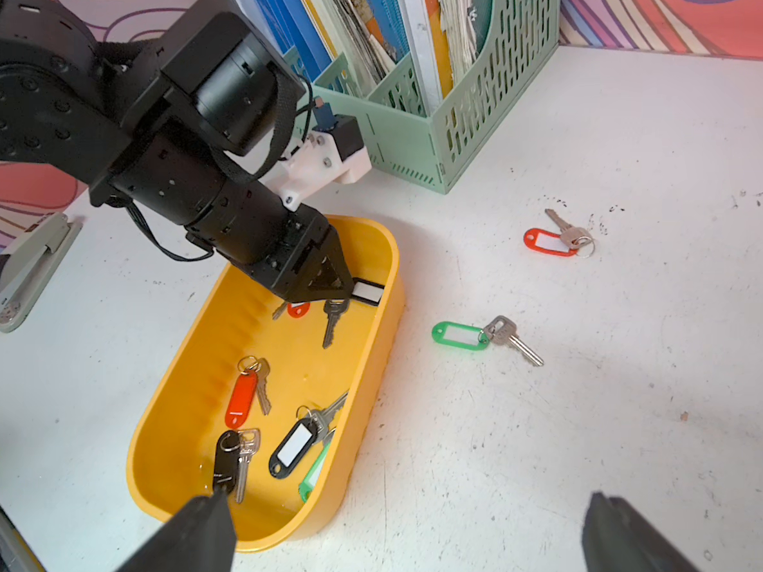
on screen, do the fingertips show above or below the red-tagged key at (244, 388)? below
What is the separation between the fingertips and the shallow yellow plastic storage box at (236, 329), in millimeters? around 355 mm
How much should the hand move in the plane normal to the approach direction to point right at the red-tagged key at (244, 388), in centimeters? 15.6 cm to the left / 17.1 cm down
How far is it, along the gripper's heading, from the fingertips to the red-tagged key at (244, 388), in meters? around 0.245 m
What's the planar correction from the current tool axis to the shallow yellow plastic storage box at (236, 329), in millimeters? 171 mm to the left / 135 mm down
